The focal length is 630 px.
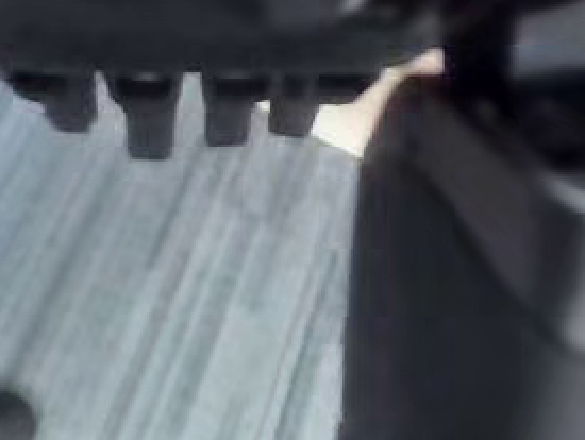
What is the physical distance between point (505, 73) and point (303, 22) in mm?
16

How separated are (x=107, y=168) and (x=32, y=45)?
1.860 feet

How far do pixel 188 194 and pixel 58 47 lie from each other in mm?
579

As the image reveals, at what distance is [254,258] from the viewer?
2.125ft

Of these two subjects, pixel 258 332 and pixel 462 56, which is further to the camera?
pixel 258 332

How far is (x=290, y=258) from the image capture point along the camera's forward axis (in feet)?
2.180

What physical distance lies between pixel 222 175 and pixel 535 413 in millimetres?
615

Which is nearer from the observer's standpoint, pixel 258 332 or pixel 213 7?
pixel 213 7

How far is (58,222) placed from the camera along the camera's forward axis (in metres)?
0.573

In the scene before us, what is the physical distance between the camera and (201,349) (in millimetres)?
605

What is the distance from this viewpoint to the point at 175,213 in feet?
2.041

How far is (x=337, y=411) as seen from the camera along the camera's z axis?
648 millimetres

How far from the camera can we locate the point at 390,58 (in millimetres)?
58

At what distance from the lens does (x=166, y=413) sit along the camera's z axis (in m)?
0.579

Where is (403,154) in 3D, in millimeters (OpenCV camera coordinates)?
(9, -5, 55)

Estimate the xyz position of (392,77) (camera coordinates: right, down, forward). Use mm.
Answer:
(9, -13, 60)

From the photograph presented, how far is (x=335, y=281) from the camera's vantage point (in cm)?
68.0

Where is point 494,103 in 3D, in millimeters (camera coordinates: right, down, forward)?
(15, -9, 51)

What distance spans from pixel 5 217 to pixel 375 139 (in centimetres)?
56.5
